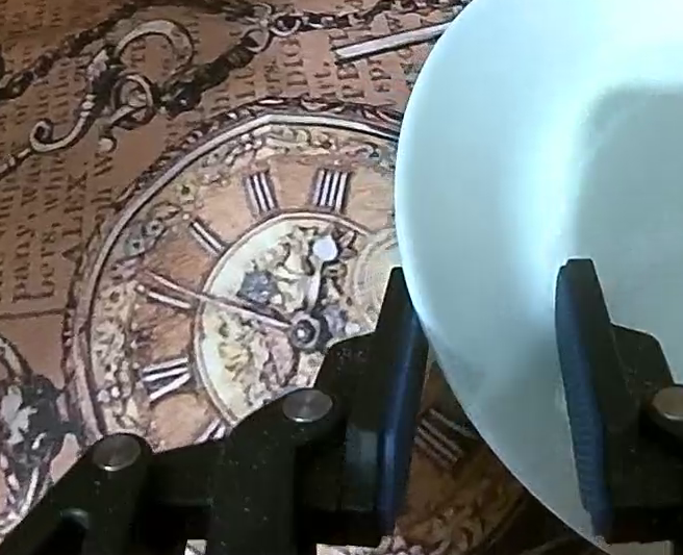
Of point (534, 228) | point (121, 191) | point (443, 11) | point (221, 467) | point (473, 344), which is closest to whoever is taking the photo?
point (221, 467)

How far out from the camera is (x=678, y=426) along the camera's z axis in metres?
0.073

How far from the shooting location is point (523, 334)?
0.389ft

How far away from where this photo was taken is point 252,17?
0.677ft

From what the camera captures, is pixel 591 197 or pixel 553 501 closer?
pixel 553 501

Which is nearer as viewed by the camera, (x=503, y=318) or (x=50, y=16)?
(x=503, y=318)

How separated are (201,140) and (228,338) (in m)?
0.063

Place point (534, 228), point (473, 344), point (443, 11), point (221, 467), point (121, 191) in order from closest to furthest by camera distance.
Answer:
point (221, 467), point (473, 344), point (534, 228), point (121, 191), point (443, 11)

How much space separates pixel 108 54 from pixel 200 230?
79 millimetres

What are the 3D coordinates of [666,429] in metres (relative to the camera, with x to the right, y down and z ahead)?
(0.040, 0.022, 0.073)

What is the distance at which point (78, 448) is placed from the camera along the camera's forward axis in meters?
0.143

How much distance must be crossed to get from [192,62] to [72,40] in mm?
50

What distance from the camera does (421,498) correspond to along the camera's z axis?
0.444 feet

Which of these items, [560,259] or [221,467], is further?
[560,259]

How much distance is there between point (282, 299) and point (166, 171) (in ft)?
0.178

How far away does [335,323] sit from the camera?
0.505 feet

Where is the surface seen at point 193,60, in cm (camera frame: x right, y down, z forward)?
(-5.0, -6.7, 19.7)

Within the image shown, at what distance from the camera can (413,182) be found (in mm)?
120

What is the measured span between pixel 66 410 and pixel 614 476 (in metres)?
0.126

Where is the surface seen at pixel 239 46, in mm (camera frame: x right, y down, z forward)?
(-35, -73, 199)

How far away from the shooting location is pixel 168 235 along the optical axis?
0.557 feet

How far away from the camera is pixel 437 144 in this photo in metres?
0.127

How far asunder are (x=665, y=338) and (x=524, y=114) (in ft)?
0.201
